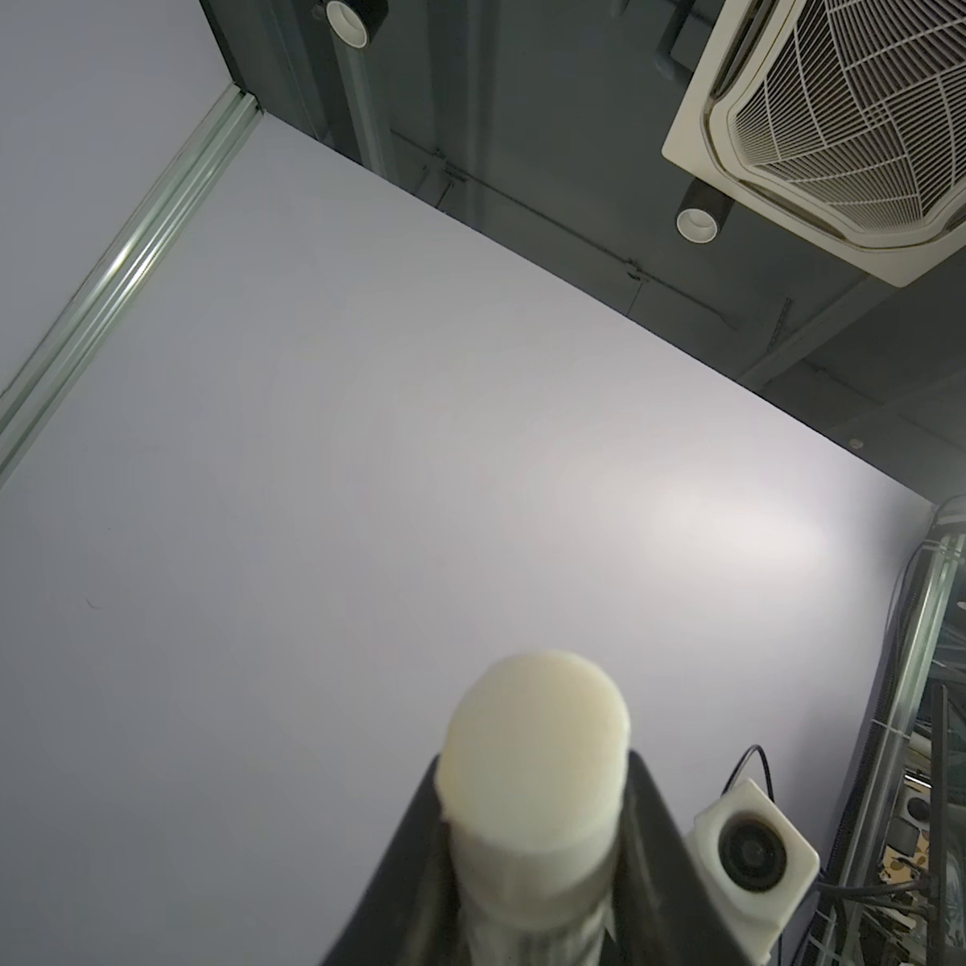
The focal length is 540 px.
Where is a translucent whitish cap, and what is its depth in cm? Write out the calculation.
Position in the image: (533, 759)
Endpoints: (435, 775), (620, 801)
Size in pixels = √((620 - 435)² + (801 - 775)²) = 187 px
True size ≈ 2.4 cm
Distance from the camera = focal length · true size / size in pixels = 540 · 2.4 / 187 = 6.9 cm
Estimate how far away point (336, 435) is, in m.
0.628
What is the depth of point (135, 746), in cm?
54.4
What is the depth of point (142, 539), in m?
0.580
